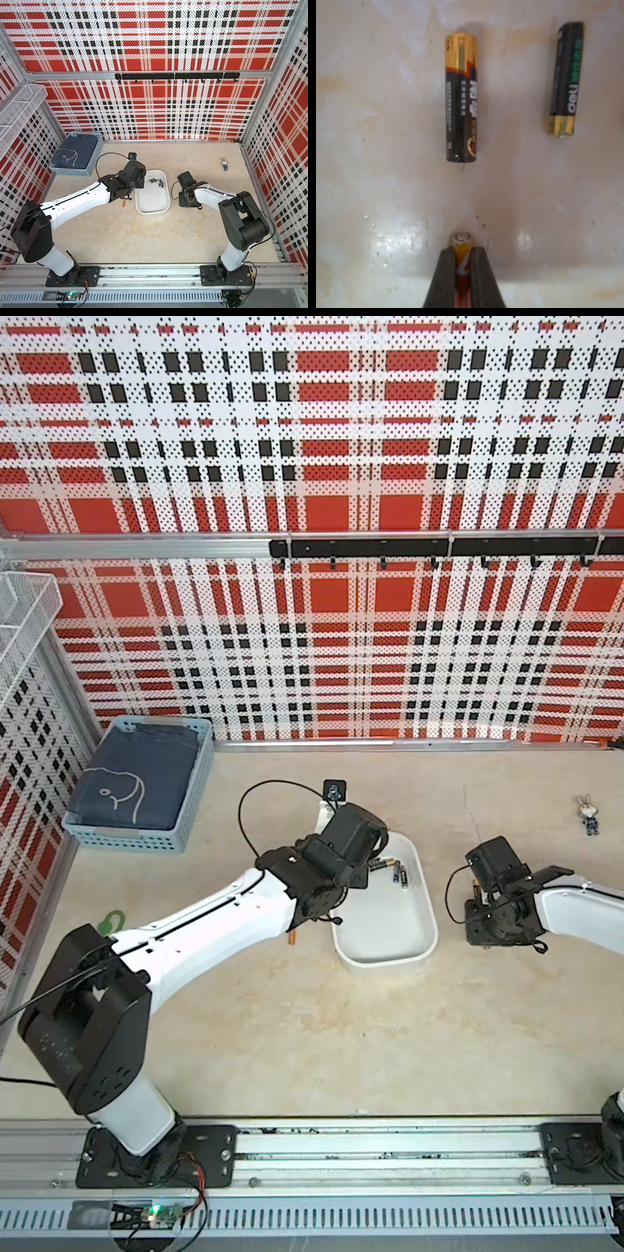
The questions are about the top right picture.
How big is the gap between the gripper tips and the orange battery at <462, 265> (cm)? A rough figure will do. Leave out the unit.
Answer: 1
